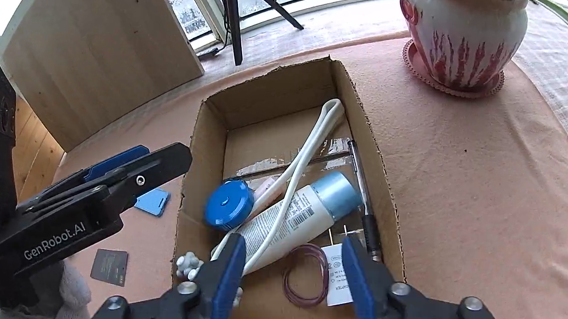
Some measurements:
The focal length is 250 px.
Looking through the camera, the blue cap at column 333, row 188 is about 212 mm away.
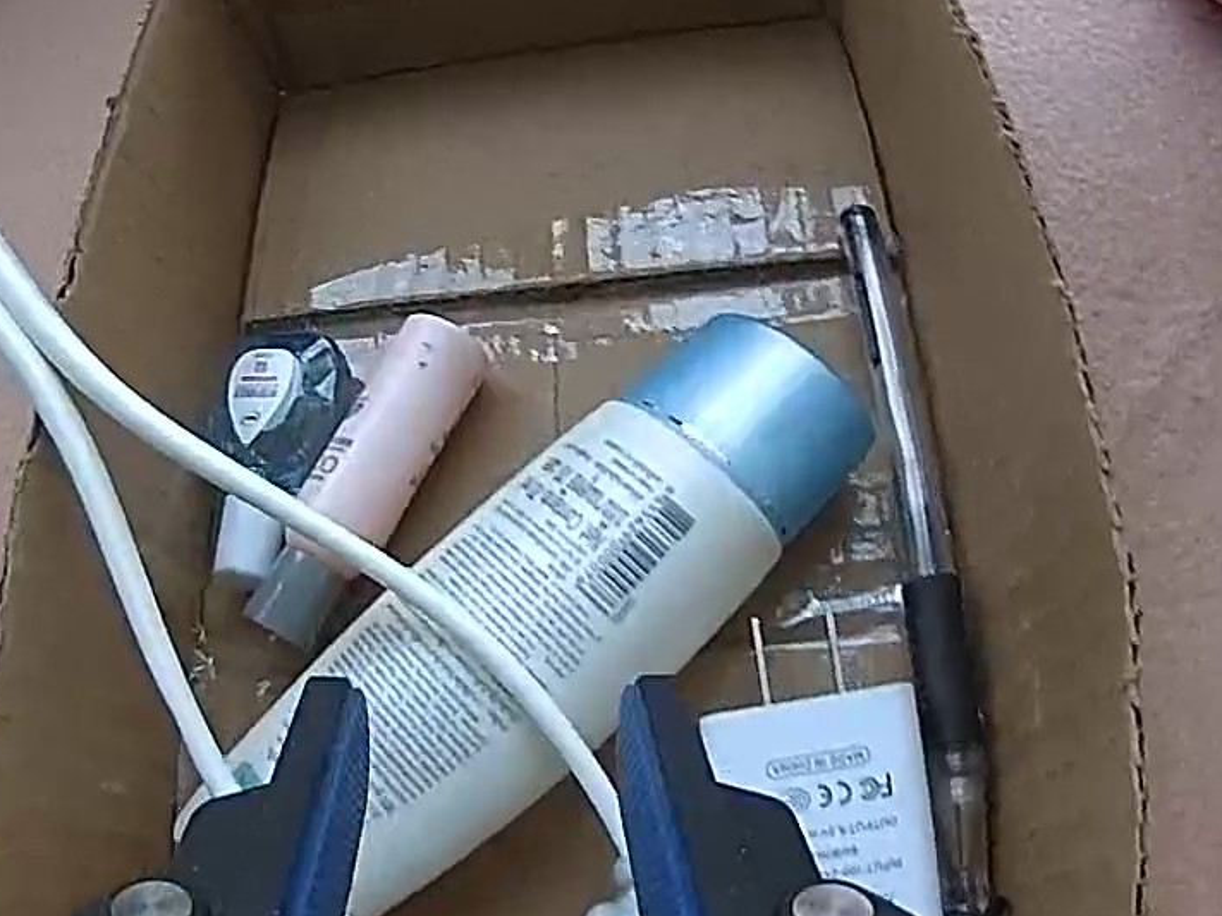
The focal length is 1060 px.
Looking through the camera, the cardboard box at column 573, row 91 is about 262 mm away.
